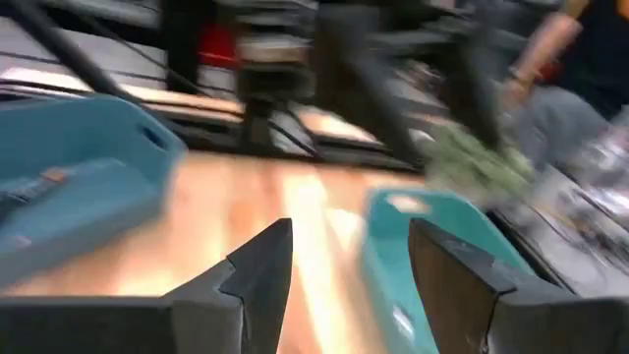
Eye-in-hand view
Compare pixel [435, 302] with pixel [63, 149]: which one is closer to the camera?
pixel [435, 302]
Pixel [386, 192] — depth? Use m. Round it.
0.35 meters
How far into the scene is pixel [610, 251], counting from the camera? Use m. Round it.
2.25 meters
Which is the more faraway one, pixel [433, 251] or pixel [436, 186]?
pixel [436, 186]
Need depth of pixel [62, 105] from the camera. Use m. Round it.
0.32 meters
